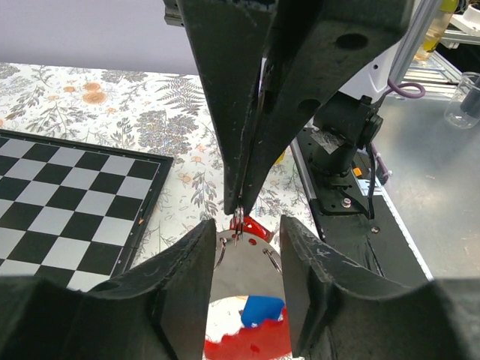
Should the hand be moved left or right to match up with the chessboard seen at <43, 200>? Format: JSON
Answer: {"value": "left"}
How far ahead, along the approach direction, is the chessboard seen at <43, 200> from the gripper fingers (cm)? A rough figure will do. Format: JSON
Answer: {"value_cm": 15}
